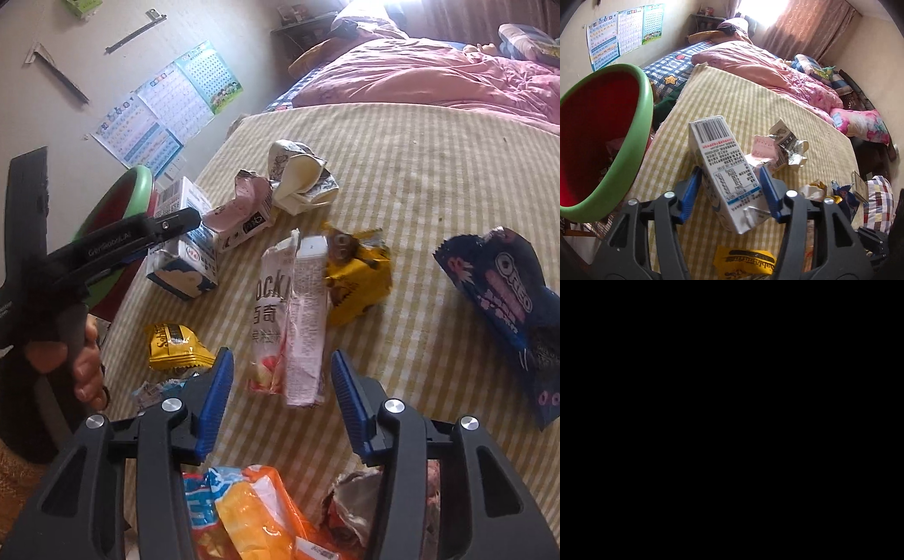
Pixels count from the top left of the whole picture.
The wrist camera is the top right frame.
In terms of distance from the camera, by what margin does the pink quilt at (753, 64) exceed the milk carton at (723, 163) in cm? Reply in plain English.
=> The pink quilt at (753, 64) sits deeper in the scene than the milk carton at (723, 163), by 67.7 centimeters.
At what distance from the camera does the bed at (742, 96) appear in cm? Reply in plain English.
=> The distance between the lens and the bed at (742, 96) is 25.1 centimeters.
Report the point-to-point distance between the milk carton at (723, 163) and point (812, 173). Measure in cm. Reply in plain English.
=> Measured point to point, the milk carton at (723, 163) and point (812, 173) are 18.3 centimeters apart.
I want the one farther from the camera, point (812, 173) or the bin at (643, 120). Reply in plain English.
=> Depth comparison of point (812, 173) and the bin at (643, 120): the farther is point (812, 173).
Of the two, point (656, 156) and point (792, 53), which is closest to the camera? Reply in plain English.
=> Looking at point (656, 156) and point (792, 53), what sits nearer the lens is point (656, 156).
Where along the depth axis is point (660, 149), counting from the camera in cm? Reply in plain English.
=> The depth of point (660, 149) is 14.5 centimeters.
Please verify whether the lens is less than 400 centimeters from point (785, 43). Answer yes or no.
=> Yes
Report the depth value at point (671, 73). Measure in cm. Reply in plain English.
=> In this image, the depth of point (671, 73) is roughly 73.8 centimeters.
